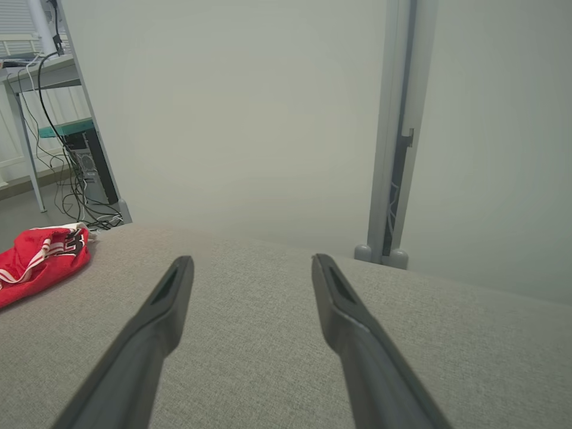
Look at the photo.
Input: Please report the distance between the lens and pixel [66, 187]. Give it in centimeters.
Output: 224.4 centimeters.
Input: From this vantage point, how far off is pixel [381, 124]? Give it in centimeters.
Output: 60.5 centimeters.
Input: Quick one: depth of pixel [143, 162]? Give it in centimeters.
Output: 97.8 centimeters.
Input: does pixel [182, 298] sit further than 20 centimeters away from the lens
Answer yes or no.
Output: No.
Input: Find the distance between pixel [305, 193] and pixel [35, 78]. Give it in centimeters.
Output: 127.0 centimeters.
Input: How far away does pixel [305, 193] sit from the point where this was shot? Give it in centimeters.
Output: 73.7 centimeters.
